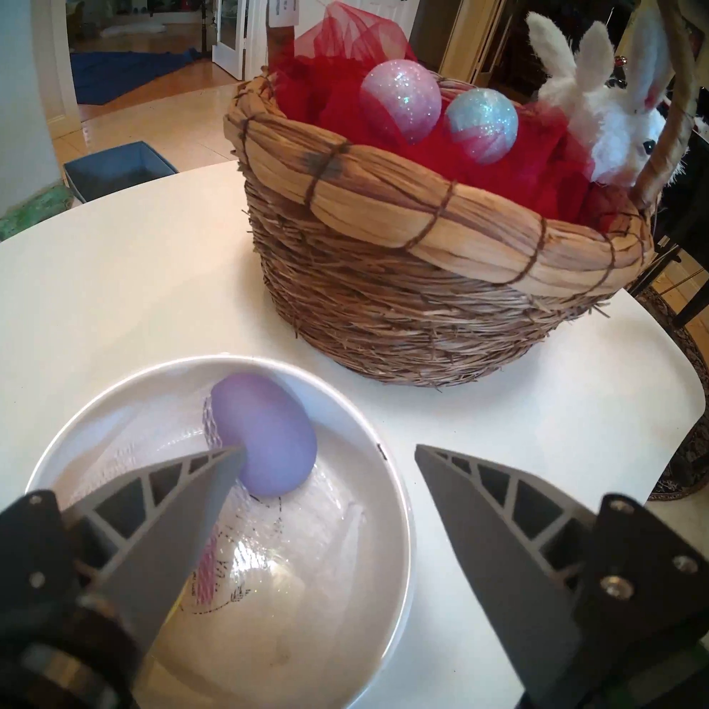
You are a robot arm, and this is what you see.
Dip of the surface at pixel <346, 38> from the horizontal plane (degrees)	82
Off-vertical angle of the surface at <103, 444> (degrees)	33
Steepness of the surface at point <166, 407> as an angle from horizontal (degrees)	65
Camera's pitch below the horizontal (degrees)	52
